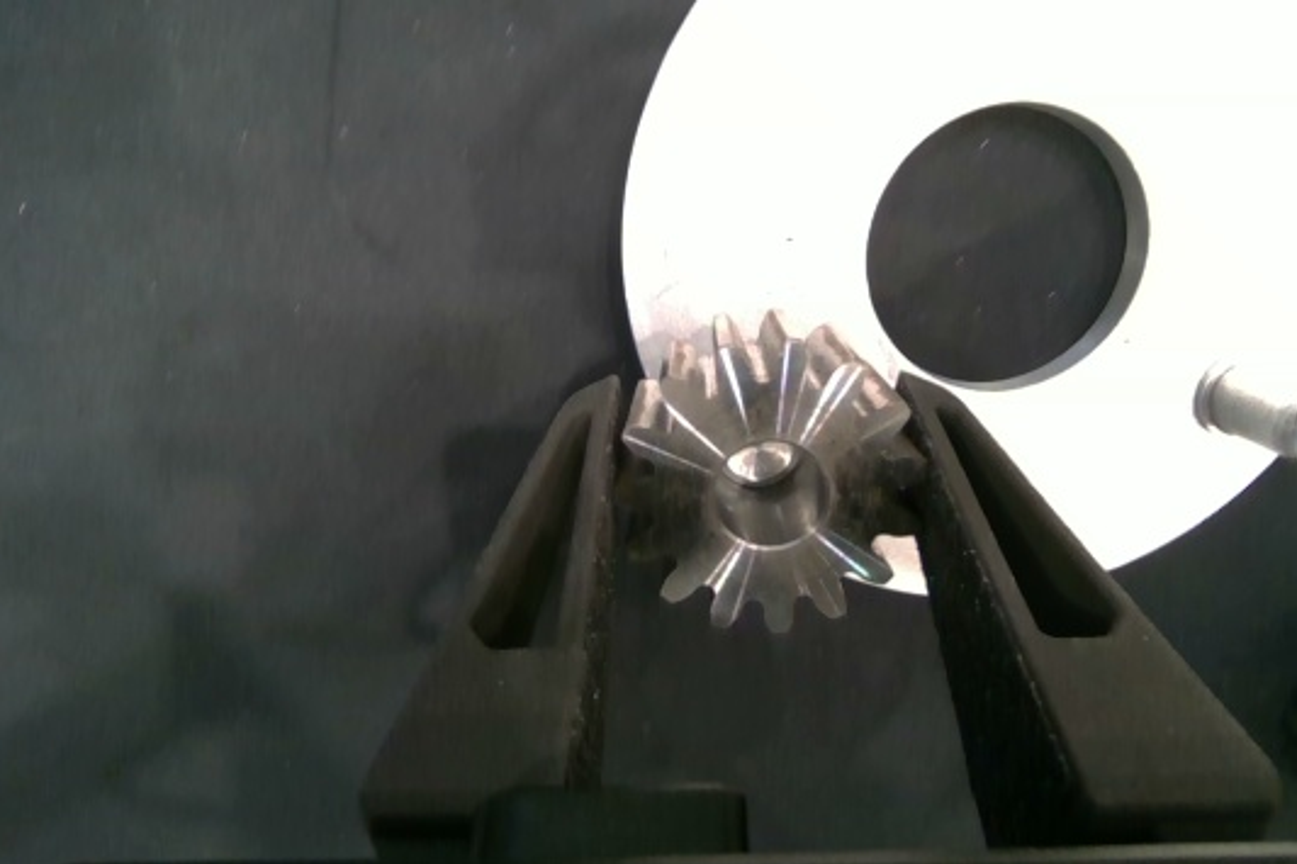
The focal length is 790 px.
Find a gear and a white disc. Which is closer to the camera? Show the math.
Gear: at (767, 417), depth ~ 10.6 cm
White disc: at (1239, 88), depth ~ 13.3 cm
Compare the depths: 10.6 < 13.3
Closer to the camera: gear
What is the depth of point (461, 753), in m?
0.066
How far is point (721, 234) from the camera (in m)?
0.139
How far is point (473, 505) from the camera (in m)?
0.162
